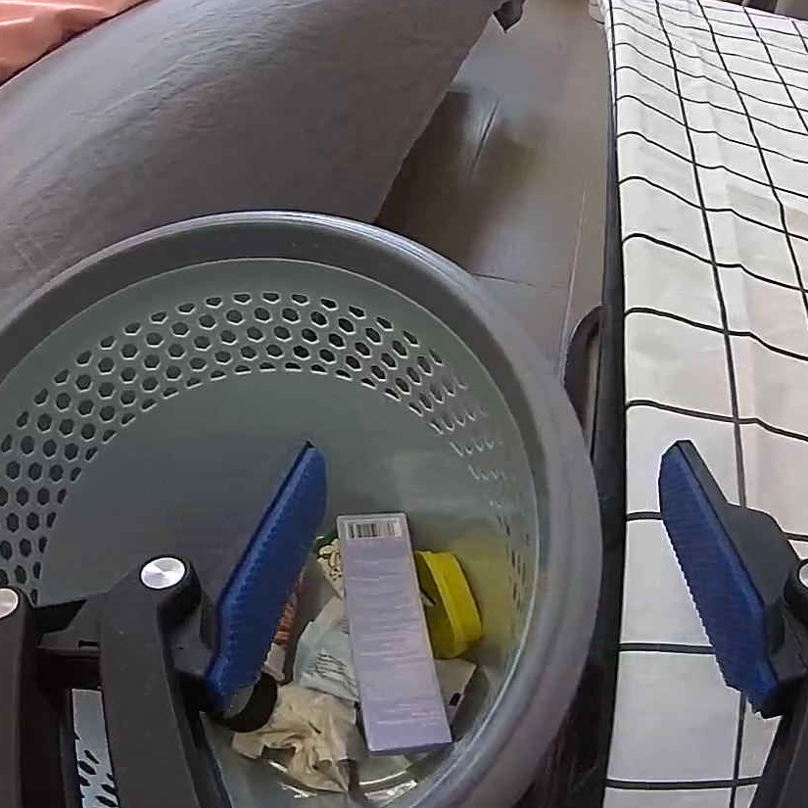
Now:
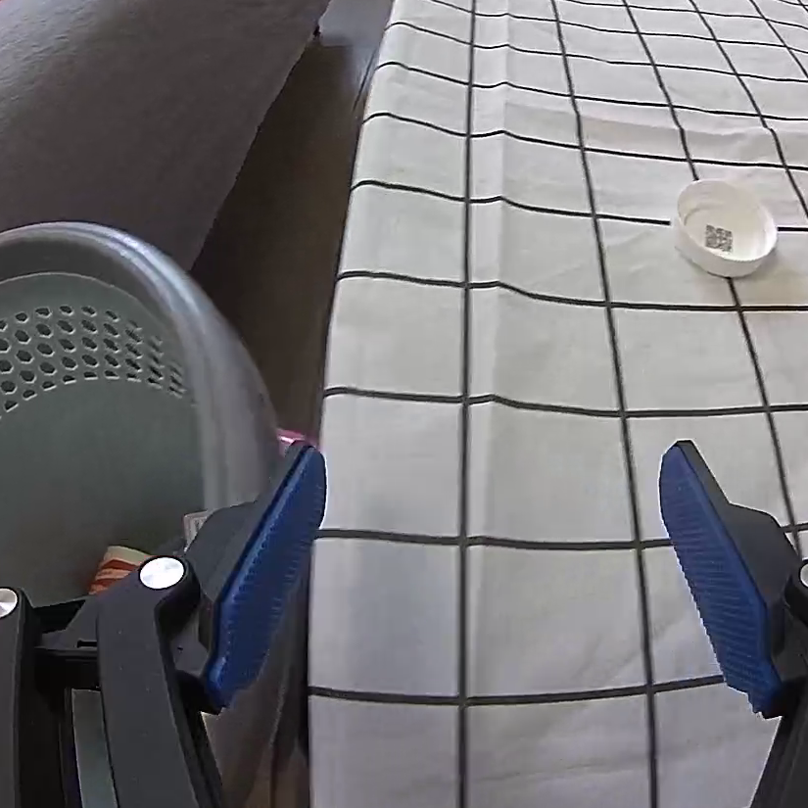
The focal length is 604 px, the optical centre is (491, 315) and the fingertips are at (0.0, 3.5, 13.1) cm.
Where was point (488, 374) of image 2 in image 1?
[750, 402]
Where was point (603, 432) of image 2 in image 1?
out of view
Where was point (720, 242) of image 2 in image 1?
out of view
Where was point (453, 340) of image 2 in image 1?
[722, 373]
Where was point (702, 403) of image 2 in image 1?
out of view
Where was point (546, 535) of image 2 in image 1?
[792, 527]
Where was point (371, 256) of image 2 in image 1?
[654, 297]
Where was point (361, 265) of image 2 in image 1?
[648, 304]
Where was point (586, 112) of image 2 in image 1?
[783, 201]
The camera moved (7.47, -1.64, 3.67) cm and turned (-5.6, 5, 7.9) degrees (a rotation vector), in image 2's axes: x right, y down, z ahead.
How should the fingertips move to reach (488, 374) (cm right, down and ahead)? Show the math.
Same point in image 1: (750, 402)
Lens distortion: too large to triangulate
Depth by eye ≈ 16.6 cm
Right of the camera = (x − centre x) × depth / focal length = (488 − 491) × 16.6 / 604 = -0.1 cm
Down from the camera = (y − centre y) × depth / focal length = (374 − 315) × 16.6 / 604 = 1.6 cm
From the fingertips = (right, down, depth) − fingertips = (-0.1, 1.6, 16.6) − (0.0, 3.5, 13.1) = (-0.1, -1.9, 3.5) cm
Is that point where the fingertips would close? no
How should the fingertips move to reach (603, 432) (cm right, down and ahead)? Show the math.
Same point in image 1: out of view, so can't triangulate
Depth by eye ≈ 16.4 cm
Right of the camera = (x − centre x) × depth / focal length = (603 − 491) × 16.4 / 604 = 3.0 cm
Down from the camera = (y − centre y) × depth / focal length = (432 − 315) × 16.4 / 604 = 3.2 cm
From the fingertips = (right, down, depth) − fingertips = (3.0, 3.2, 16.4) − (0.0, 3.5, 13.1) = (3.0, -0.3, 3.3) cm
Is that point where the fingertips would close? no
